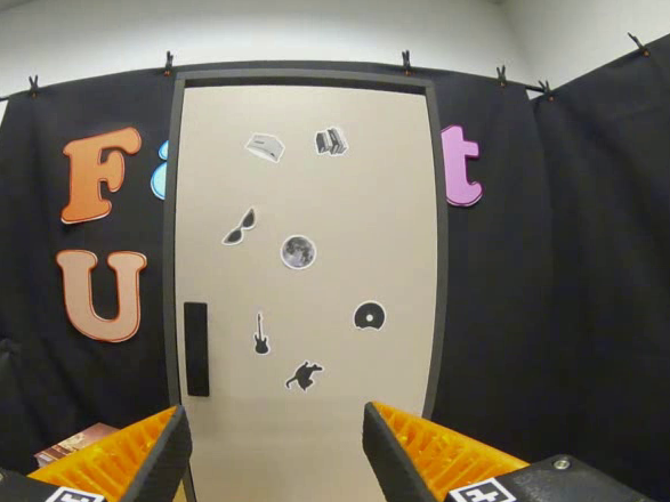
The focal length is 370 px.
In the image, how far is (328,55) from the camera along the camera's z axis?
1.160 meters

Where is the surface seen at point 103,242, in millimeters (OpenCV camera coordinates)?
(-667, -31, 936)

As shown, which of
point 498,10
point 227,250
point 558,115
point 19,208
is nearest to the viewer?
point 227,250

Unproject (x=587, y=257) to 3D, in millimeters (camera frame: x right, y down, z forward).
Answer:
(821, 19, 1007)

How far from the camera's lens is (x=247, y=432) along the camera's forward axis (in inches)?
18.03

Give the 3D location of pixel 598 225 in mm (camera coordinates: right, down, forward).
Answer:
(853, -95, 977)

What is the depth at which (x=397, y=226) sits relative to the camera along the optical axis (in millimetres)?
488

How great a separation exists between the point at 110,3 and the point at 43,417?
6.261ft

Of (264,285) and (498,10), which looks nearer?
(264,285)

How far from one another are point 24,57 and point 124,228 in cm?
110.6

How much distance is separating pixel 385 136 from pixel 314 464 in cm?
55.4

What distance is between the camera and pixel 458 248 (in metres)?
1.084

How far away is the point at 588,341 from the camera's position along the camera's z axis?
0.958 m

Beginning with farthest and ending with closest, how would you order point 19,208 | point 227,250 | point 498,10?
point 498,10, point 19,208, point 227,250

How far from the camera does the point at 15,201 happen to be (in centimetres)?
88.4

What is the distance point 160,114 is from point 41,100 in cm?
52.9

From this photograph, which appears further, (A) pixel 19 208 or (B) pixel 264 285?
(A) pixel 19 208

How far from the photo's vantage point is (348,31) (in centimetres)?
119.7

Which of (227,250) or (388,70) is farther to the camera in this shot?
(388,70)

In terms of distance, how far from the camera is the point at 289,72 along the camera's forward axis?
0.485m

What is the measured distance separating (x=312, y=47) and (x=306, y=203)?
3.373 feet

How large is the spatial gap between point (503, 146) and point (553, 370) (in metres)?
0.862

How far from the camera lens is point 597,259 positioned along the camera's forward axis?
0.973m
